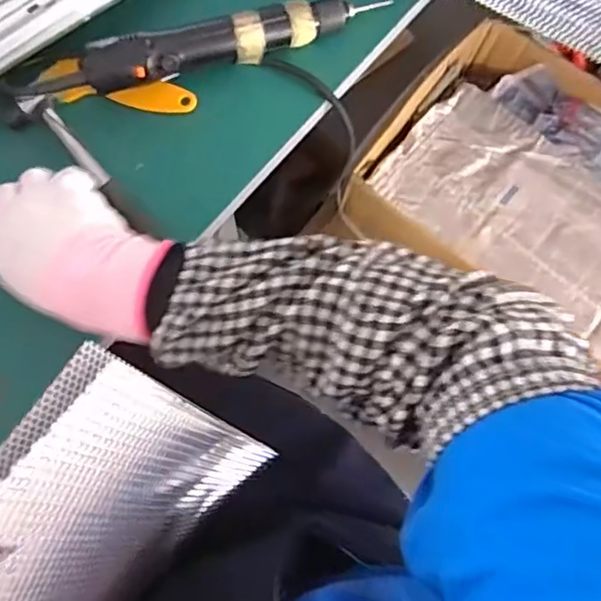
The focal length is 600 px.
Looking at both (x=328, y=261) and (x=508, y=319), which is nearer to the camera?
(x=508, y=319)

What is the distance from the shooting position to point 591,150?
693 mm

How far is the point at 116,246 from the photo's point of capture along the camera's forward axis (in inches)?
14.37

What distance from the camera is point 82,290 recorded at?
36.5 cm

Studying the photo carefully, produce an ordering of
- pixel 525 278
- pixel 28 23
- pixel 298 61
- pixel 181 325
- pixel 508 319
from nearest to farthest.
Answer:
pixel 508 319 → pixel 181 325 → pixel 28 23 → pixel 298 61 → pixel 525 278

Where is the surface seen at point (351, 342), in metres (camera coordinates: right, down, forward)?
(0.026, 0.021, 0.324)

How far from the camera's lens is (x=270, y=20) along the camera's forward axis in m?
0.47

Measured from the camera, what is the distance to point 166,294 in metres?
0.35

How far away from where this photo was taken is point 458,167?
663 mm

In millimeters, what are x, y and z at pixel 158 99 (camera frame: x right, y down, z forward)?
(-117, -165, 477)

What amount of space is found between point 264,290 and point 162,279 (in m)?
0.06

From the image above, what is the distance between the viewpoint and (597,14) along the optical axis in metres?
0.50

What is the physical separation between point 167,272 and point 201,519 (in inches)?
8.88

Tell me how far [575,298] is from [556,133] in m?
0.19

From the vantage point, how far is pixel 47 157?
517 mm

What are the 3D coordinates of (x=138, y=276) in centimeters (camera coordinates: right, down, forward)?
(-9.8, -1.4, 35.5)

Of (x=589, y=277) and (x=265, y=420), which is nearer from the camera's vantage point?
(x=265, y=420)

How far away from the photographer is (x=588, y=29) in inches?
20.32

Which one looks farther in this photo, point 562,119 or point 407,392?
point 562,119

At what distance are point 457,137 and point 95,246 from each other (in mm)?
447

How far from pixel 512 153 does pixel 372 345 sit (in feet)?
1.44

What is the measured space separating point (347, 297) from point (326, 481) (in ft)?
0.80

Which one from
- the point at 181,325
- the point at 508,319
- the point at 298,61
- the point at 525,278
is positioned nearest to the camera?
the point at 508,319
